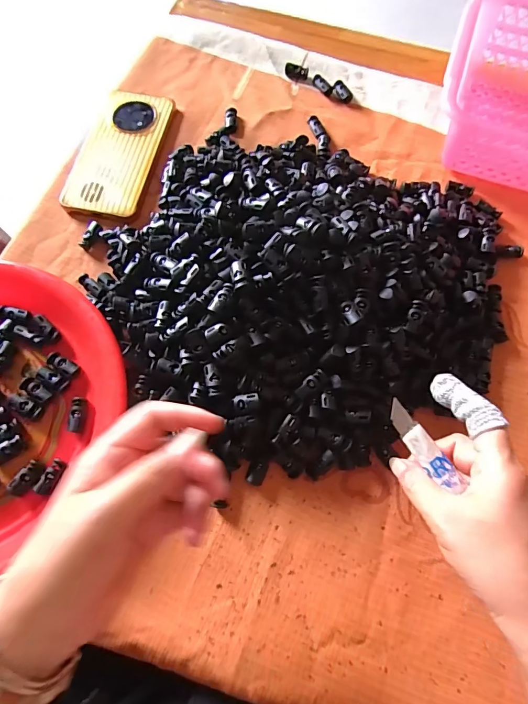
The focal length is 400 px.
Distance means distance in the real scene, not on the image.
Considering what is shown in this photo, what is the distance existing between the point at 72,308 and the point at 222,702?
1.030 ft

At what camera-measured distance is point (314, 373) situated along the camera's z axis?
312 mm

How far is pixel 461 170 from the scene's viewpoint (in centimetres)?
41.8

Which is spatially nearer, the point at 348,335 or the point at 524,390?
the point at 348,335

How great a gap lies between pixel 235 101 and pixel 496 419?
0.418 meters

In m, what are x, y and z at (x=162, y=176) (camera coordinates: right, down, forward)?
(-0.103, -0.178, 0.406)

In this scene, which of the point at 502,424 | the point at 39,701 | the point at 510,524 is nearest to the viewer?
the point at 39,701

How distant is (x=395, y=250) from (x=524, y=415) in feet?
0.581

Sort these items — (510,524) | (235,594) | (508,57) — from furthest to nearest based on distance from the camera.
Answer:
(508,57), (235,594), (510,524)

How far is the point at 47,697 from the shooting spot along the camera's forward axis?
7.55 inches

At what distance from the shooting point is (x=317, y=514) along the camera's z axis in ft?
1.015

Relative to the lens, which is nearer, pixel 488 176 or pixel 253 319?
pixel 253 319

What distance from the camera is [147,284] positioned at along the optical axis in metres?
0.331

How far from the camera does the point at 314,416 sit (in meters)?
0.310

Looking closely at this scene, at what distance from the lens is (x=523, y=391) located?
346 mm

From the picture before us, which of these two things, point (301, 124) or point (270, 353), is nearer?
point (270, 353)

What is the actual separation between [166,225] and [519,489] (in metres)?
0.322

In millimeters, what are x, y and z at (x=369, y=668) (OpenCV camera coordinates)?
(72, 217, 274)

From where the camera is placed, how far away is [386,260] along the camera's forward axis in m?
0.330

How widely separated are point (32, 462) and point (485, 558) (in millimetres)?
313

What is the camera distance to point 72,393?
328 millimetres

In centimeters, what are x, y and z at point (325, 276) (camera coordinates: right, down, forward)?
(4.7, -5.7, 30.5)

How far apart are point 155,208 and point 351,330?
9.15 inches
